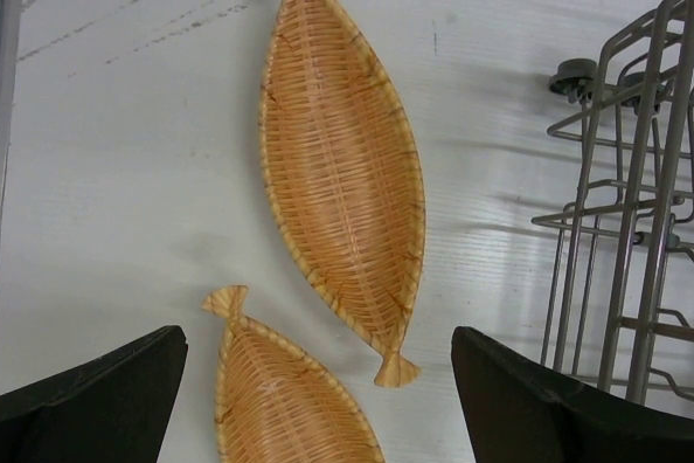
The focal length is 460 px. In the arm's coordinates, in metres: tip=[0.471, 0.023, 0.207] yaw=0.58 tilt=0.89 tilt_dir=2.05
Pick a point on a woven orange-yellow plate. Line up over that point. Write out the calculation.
Woven orange-yellow plate: pixel (340, 160)
Spot straight below the gripper: (302, 308)
Gap right in the image ≈ 0.028 m
Gap up in the image ≈ 0.107 m
Image right, in the arm's axes = (cos(yaw), sin(yaw)) = (cos(0.58), sin(0.58)) = (0.836, 0.548)
Image up, in the arm's axes = (-sin(yaw), cos(yaw)) = (-0.548, 0.836)
Move = gap right * image right + gap up * image up = 0.028 * (0.836, 0.548) + 0.107 * (-0.548, 0.836) = (-0.035, 0.105) m
Target = tip + move = (0.471, 0.023) + (-0.035, 0.105) = (0.436, 0.128) m
Distance to move = sqrt((-0.035)^2 + 0.105^2) = 0.111 m
Lined up already (within 0.02 m)? 0.111 >= 0.02, so no
